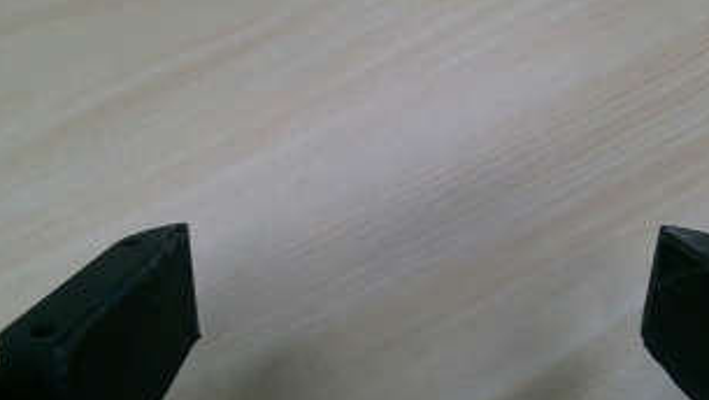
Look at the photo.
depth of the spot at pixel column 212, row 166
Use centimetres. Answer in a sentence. From where the picture was taken, the spot at pixel column 212, row 166 is about 14 cm away.
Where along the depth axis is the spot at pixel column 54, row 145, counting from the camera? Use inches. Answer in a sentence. The distance between the lens and the spot at pixel column 54, row 145 is 6 in.
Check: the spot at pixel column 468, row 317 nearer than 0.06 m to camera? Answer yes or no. no
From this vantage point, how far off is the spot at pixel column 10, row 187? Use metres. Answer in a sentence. In this image, the depth of the spot at pixel column 10, row 187 is roughly 0.14 m.
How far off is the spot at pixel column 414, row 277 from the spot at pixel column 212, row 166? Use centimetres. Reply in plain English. Straight-line distance, the spot at pixel column 212, row 166 to the spot at pixel column 414, row 277: 6 cm.
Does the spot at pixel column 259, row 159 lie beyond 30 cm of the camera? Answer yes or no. no
